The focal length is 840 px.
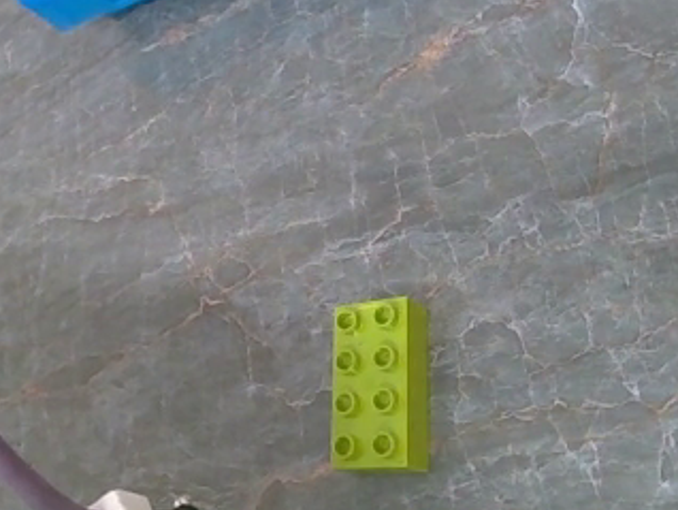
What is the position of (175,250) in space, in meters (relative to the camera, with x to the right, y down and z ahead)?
(-0.082, -0.002, 0.412)

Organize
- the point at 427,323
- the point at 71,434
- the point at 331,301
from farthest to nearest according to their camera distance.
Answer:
the point at 71,434 > the point at 331,301 > the point at 427,323

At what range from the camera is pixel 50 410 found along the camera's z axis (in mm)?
424

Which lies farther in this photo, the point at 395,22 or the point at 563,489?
the point at 395,22

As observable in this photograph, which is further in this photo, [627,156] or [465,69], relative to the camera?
[465,69]

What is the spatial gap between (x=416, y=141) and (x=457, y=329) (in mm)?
85

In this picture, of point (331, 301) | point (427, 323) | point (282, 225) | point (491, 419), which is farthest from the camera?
point (282, 225)

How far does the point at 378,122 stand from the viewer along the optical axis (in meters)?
0.37

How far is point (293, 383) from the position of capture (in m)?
0.35

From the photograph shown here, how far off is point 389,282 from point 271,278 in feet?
0.20

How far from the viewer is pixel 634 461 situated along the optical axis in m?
0.27

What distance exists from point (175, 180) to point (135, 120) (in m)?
0.06

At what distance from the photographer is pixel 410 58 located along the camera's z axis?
1.228 ft

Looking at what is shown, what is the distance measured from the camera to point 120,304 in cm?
42.0

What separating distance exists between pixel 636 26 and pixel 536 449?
0.529 feet

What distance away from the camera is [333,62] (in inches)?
15.61

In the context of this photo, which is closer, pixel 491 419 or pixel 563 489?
pixel 563 489

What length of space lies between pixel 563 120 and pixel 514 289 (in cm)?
6.8

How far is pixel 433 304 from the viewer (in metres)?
0.33

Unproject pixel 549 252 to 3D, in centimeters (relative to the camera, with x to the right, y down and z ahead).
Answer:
(7.7, 0.0, 31.3)

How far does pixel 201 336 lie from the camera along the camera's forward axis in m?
0.39

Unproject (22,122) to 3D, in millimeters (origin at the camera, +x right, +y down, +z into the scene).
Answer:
(-199, -83, 516)

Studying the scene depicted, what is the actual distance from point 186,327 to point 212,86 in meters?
0.13
